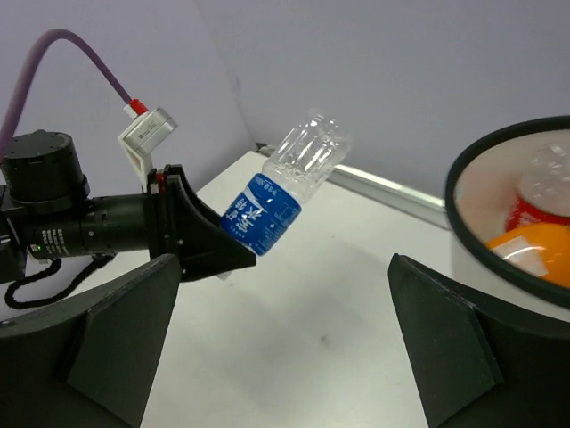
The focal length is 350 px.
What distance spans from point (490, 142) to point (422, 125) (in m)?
0.218

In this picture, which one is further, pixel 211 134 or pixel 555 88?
pixel 211 134

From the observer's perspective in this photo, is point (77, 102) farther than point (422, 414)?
Yes

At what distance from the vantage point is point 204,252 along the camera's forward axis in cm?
33.2

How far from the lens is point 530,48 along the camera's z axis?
35.6 centimetres

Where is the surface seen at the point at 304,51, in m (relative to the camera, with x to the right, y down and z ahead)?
(0.038, -0.276, 0.599)

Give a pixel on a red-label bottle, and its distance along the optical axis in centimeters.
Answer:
(534,209), 31.0 centimeters

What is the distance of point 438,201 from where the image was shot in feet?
1.924

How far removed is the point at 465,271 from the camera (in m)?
0.285

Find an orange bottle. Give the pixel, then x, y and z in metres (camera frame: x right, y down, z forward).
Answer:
(534, 254), at (0.203, 0.034, 0.278)

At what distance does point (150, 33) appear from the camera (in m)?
0.677

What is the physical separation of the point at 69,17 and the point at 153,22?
0.145 meters

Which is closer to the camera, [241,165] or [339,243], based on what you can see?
[339,243]

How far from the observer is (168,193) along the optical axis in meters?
0.303

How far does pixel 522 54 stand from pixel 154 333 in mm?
435

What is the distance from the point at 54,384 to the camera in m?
0.072

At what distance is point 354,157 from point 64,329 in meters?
0.660

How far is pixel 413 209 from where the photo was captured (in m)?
0.600

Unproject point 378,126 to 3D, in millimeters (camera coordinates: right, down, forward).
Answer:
(162, -145, 589)
